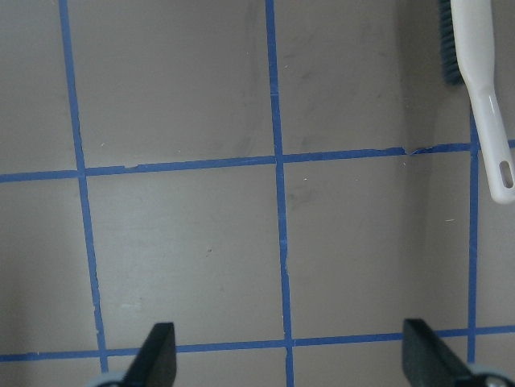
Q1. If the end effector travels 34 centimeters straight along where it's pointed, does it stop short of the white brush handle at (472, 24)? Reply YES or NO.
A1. NO

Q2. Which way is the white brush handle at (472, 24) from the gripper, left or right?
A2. right

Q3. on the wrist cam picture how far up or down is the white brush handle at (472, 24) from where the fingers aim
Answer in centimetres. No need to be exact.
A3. 21 up

